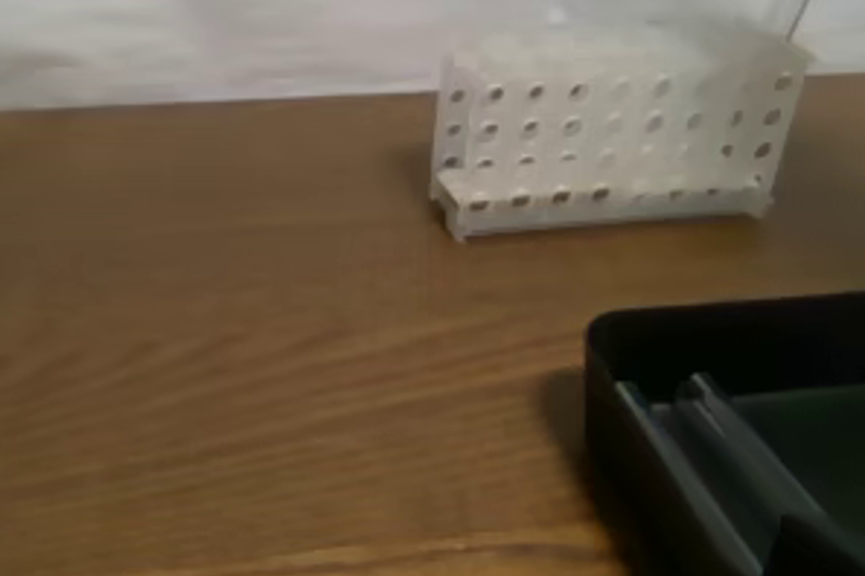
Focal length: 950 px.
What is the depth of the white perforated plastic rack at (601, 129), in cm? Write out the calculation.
True span ≈ 18.9 cm
Opposite edges: (438, 123), (798, 95)
Span in the image = √((798 - 438)² + (123 - 95)²) = 361 px
Depth = focal length · true span / span in the image = 950 · 18.9 / 361 = 49.7 cm
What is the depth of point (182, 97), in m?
0.625
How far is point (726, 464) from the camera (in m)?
0.341
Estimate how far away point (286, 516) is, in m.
0.323
